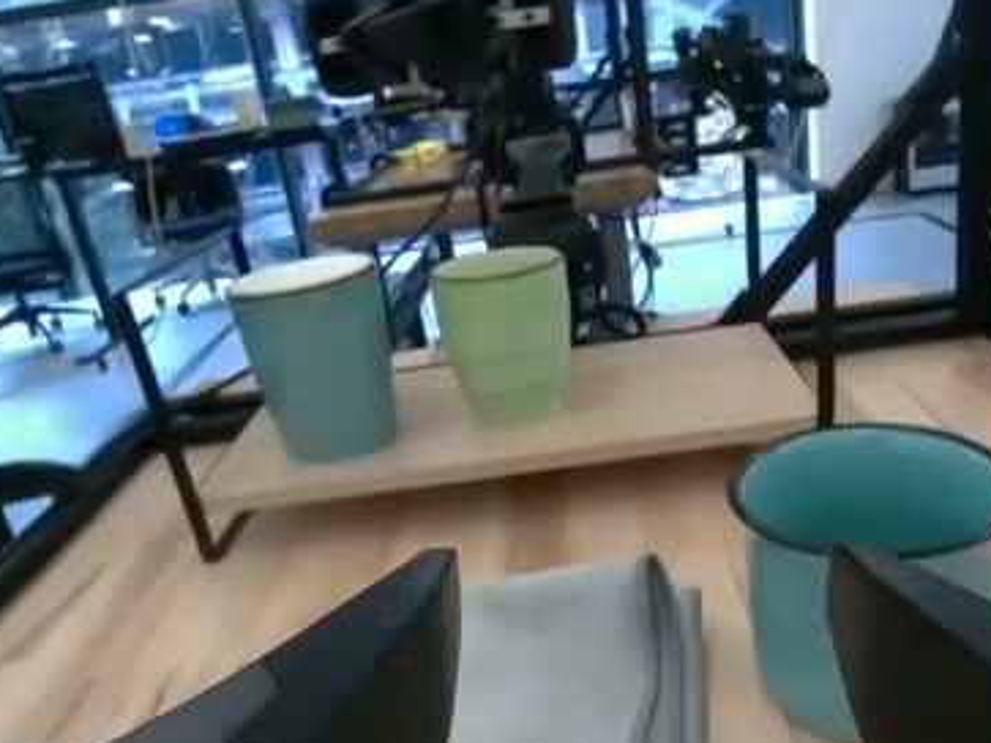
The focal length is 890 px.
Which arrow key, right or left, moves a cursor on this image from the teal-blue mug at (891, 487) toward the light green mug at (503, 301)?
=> left
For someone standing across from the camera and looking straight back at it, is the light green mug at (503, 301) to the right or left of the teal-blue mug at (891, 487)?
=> right
